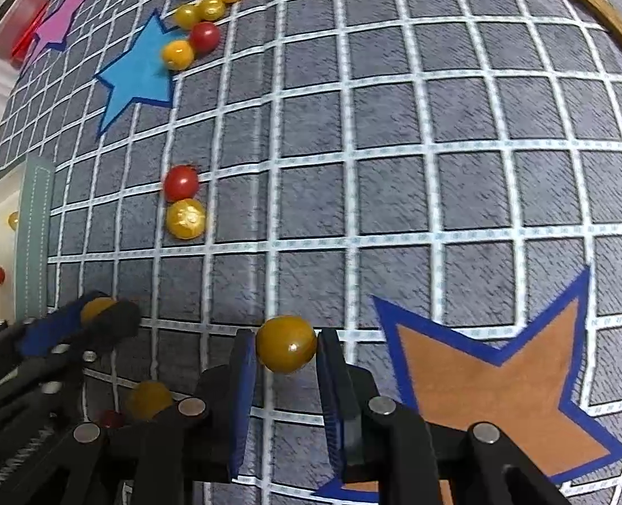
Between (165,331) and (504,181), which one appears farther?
(165,331)

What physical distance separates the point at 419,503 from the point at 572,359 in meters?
0.12

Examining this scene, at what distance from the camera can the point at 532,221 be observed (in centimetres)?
13.7

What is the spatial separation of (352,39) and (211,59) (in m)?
0.10

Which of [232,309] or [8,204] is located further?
[8,204]

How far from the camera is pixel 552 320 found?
12.9 cm

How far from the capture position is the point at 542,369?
0.13 meters

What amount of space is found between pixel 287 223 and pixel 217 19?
177mm

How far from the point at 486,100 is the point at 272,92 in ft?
0.39

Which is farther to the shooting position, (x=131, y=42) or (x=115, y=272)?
(x=131, y=42)

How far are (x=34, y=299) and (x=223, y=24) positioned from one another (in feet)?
0.88

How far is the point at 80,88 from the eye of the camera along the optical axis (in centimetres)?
26.6

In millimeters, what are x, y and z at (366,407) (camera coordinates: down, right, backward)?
(39, 14, -81)

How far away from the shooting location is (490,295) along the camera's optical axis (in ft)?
0.46

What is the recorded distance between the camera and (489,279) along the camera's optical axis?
5.56 inches

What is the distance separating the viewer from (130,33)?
25.3cm

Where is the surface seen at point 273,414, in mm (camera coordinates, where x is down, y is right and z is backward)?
(82, -18, -162)

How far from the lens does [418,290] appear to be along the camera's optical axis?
15.1cm

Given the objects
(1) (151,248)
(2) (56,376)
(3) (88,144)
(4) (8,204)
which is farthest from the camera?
(4) (8,204)

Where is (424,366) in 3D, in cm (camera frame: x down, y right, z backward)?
(5.1, 5.1, -14.5)

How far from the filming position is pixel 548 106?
0.455 feet

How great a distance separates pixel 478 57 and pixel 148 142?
0.708 feet

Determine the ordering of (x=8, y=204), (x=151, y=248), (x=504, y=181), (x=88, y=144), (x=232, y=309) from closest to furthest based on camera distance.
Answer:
(x=504, y=181) < (x=232, y=309) < (x=151, y=248) < (x=88, y=144) < (x=8, y=204)
